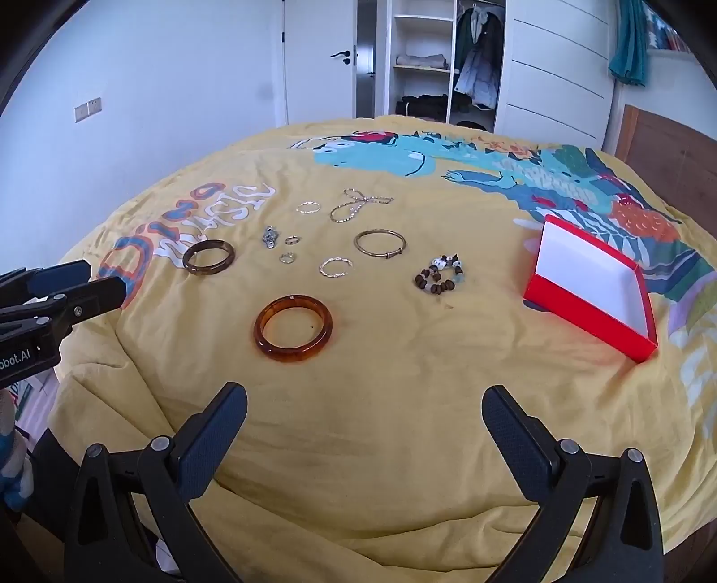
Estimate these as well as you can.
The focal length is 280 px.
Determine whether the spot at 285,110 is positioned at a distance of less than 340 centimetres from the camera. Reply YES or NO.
YES.

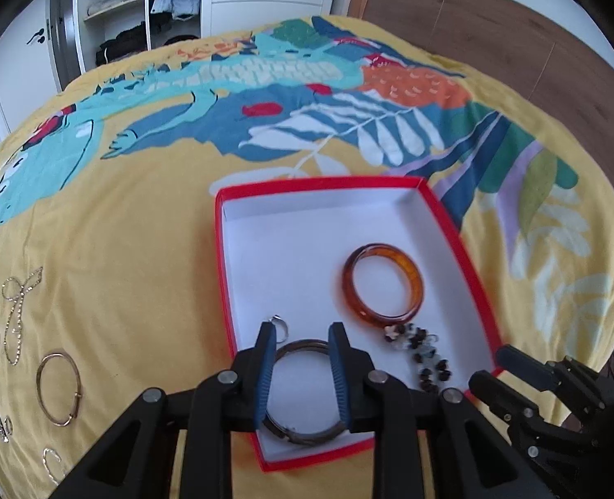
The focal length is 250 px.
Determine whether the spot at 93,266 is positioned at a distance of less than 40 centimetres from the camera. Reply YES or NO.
YES.

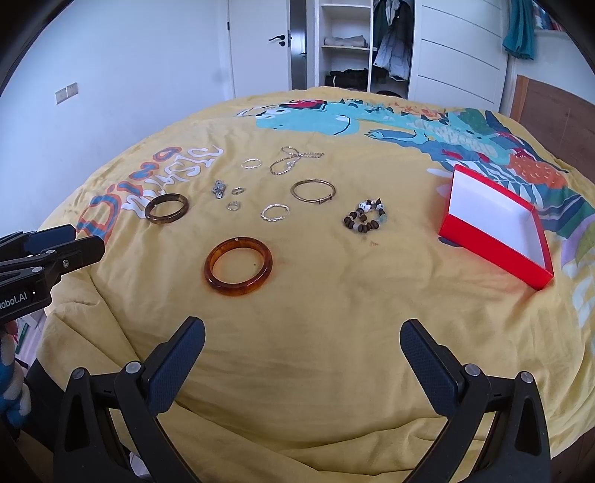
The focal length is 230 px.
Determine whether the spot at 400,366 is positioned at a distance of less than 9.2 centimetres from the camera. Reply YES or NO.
NO.

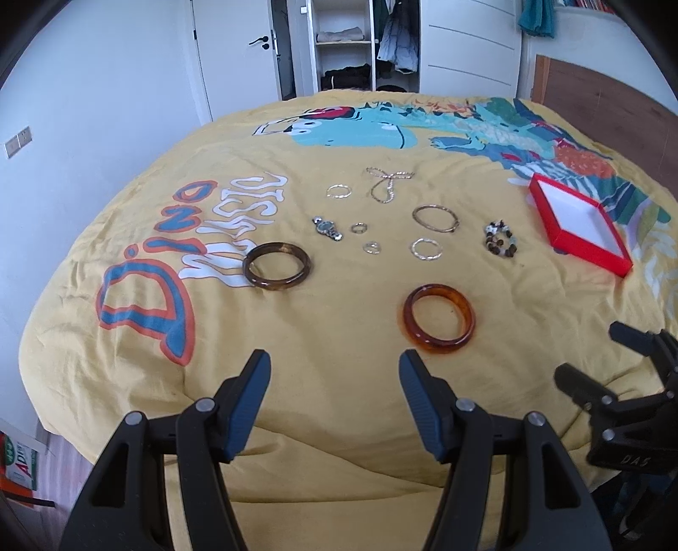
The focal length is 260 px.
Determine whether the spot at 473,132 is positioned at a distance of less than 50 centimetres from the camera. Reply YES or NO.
NO.

